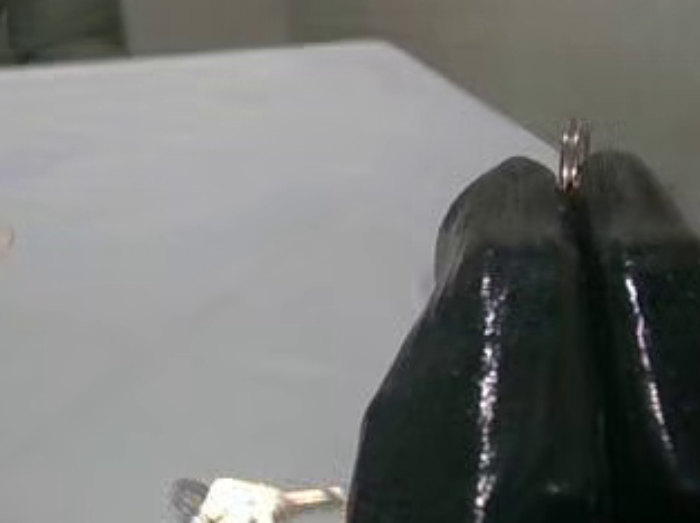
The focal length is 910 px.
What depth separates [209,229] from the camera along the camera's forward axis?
0.505m

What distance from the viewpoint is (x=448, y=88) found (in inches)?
31.12

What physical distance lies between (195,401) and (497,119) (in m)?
0.421

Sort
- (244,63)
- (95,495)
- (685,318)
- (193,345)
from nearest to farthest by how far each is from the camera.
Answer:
1. (685,318)
2. (95,495)
3. (193,345)
4. (244,63)

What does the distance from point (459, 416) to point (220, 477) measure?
0.275 metres

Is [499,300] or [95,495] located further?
[95,495]

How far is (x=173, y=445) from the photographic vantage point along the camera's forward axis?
34.3 cm

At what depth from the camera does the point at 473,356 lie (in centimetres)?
6.5

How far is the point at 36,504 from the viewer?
1.063 ft

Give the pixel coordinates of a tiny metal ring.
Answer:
[575,148]

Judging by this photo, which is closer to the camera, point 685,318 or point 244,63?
point 685,318

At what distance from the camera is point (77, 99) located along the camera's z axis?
2.877ft

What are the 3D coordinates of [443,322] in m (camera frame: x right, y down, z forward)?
(0.007, 0.005, 0.069)

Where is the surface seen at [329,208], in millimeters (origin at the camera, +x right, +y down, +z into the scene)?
(-11, -30, 522)

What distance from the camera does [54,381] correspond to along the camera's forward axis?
388 mm

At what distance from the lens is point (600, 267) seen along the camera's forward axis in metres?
0.073

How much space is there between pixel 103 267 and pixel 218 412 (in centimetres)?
14.7

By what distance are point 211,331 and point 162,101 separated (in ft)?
1.609
